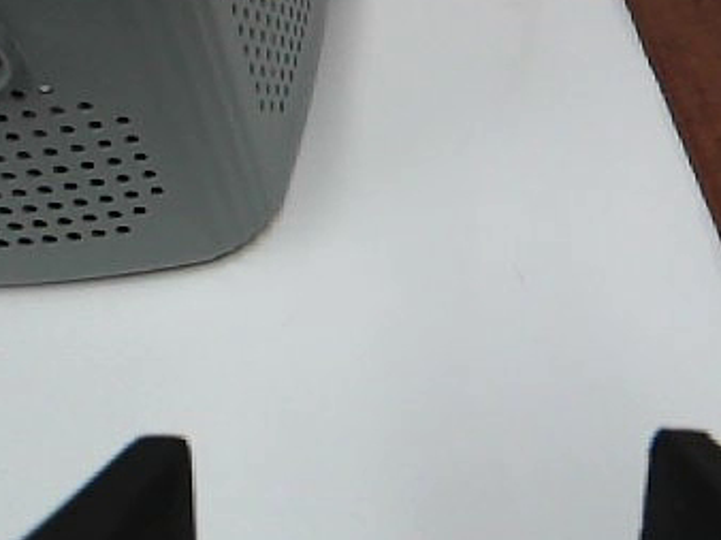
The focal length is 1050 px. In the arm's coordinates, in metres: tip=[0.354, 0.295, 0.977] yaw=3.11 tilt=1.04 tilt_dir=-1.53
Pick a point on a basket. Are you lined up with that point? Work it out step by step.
Basket: at (99, 86)
Spot straight below the gripper: below the image
Gap right in the image ≈ -0.129 m
Gap up in the image ≈ 0.227 m
Image right, in the arm's axes = (cos(yaw), sin(yaw)) = (cos(3.11), sin(3.11)) = (-1.000, 0.032)
Image up, in the arm's axes = (-sin(yaw), cos(yaw)) = (-0.032, -1.000)
Move = gap right × image right + gap up × image up = -0.129 × (-1.000, 0.032) + 0.227 × (-0.032, -1.000) = (0.122, -0.231) m
New position = tip + move = (0.354, 0.295) + (0.122, -0.231) = (0.476, 0.064) m
Length of the move = √(0.122² + (-0.231)²) = 0.261 m
Lined up (within 0.02 m)? 0.261 ≥ 0.02, so no
